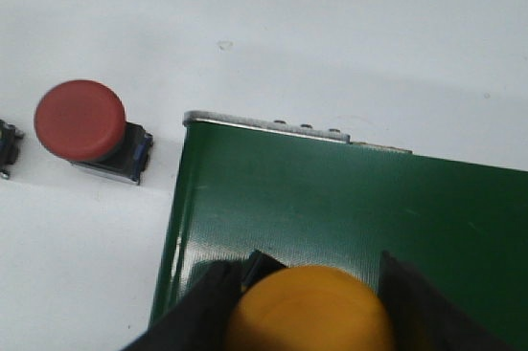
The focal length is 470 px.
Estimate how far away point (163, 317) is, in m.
0.092
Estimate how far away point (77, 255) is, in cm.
26.9
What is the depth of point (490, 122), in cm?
32.3
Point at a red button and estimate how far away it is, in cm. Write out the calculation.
Position in the image: (80, 118)
Edges: (80, 79), (80, 161)
Apparent span = 161 - 79 = 82 px
Actual span ≈ 3.8 cm
Distance from the camera = focal length × actual span / apparent span = 470 × 3.8 / 82 = 21.8 cm
